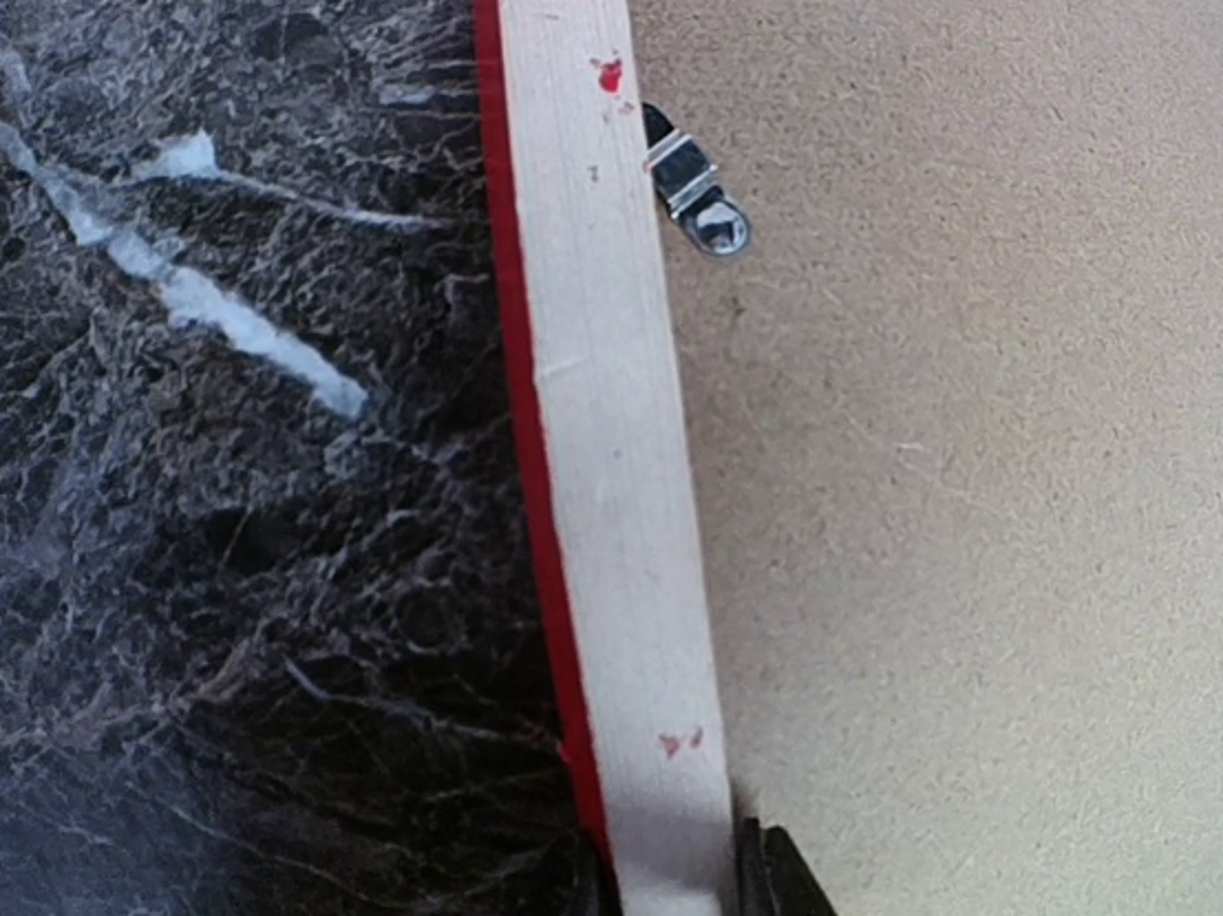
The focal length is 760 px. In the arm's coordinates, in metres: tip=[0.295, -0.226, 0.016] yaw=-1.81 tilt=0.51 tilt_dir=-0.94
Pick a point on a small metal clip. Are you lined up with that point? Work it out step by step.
Small metal clip: at (709, 217)
Where the gripper would land: (672, 863)
Offset right in the picture: about 0.009 m
Offset up in the picture: about 0.086 m
Picture right, in the arm's axes = (cos(yaw), sin(yaw)) = (cos(-1.81), sin(-1.81)) = (-0.237, -0.972)
Picture up, in the arm's axes = (-sin(yaw), cos(yaw)) = (0.972, -0.237)
Move = offset right * picture right + offset up * picture up = 0.009 * (-0.237, -0.972) + 0.086 * (0.972, -0.237) = (0.081, -0.029) m
Target = tip + move = (0.295, -0.226) + (0.081, -0.029) = (0.376, -0.255) m
Distance to move = sqrt(0.081^2 + (-0.029)^2) = 0.086 m
Lined up (within 0.02 m)? 0.086 >= 0.02, so no
